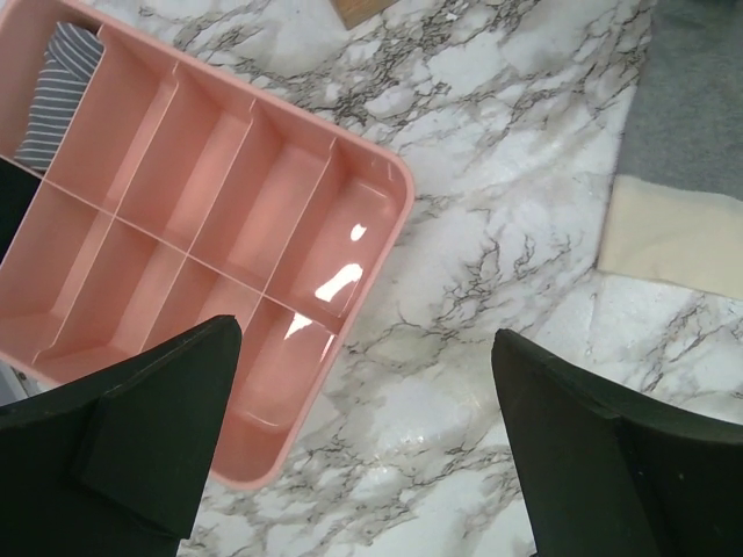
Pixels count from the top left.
The longest visible dimension of the grey fabric near (73, 55) is 0.106 meters.
The estimated width of the grey fabric near (73, 55) is 0.032 meters.
